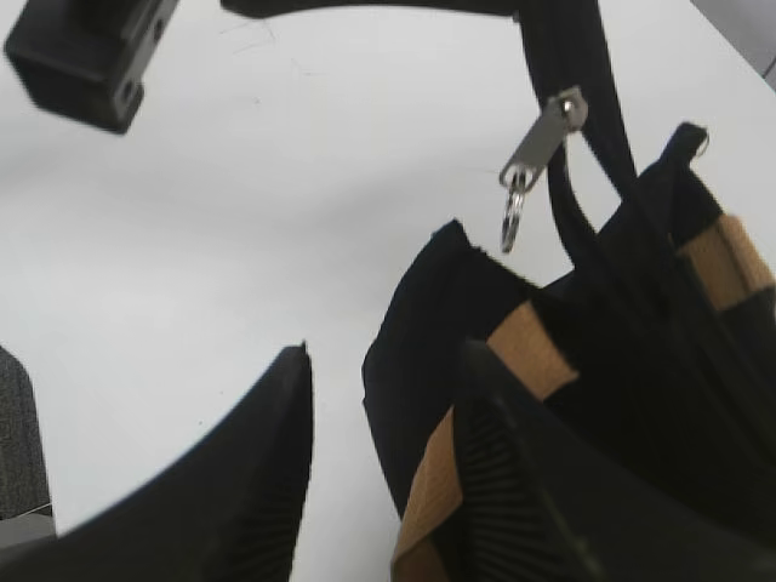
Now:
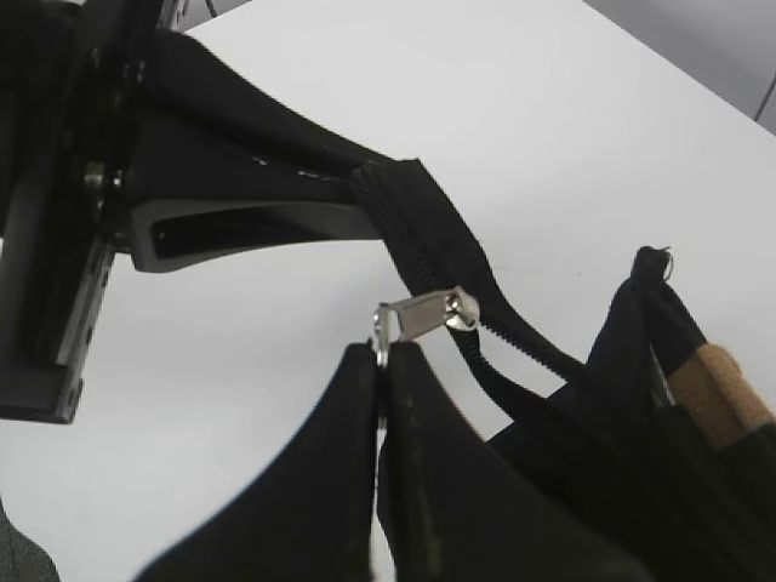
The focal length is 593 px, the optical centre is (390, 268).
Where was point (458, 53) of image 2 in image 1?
out of view
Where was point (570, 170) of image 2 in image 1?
hidden
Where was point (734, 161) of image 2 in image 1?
[737, 111]
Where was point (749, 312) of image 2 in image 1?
hidden
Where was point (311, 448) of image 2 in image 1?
on the gripper
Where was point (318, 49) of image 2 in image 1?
out of view
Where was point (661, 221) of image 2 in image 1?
hidden
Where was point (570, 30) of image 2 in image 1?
out of view
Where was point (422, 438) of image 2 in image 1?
on the gripper
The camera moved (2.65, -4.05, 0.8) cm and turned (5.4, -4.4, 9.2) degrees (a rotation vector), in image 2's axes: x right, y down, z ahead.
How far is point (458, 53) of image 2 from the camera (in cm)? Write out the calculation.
Match in image 1: out of view, so can't triangulate
Depth by eye ≈ 53.0 cm
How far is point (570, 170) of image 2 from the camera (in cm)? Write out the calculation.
Match in image 1: hidden, so can't triangulate
Depth by eye ≈ 44.0 cm
